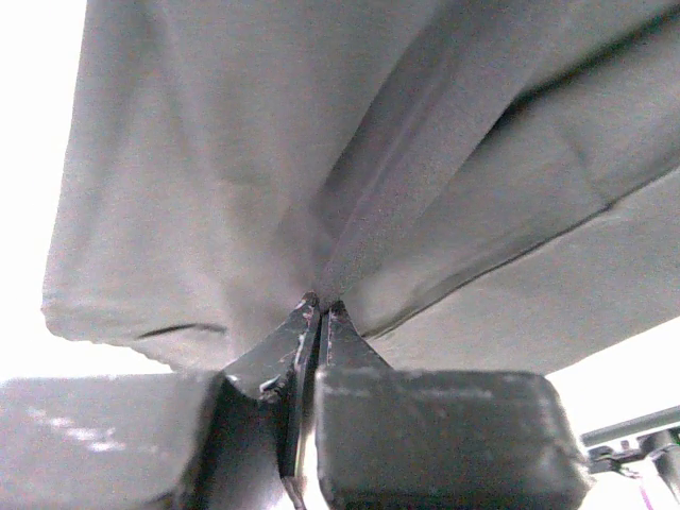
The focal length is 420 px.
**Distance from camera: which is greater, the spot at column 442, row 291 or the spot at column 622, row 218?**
the spot at column 442, row 291

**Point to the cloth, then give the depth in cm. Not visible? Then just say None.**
column 318, row 138, 14 centimetres

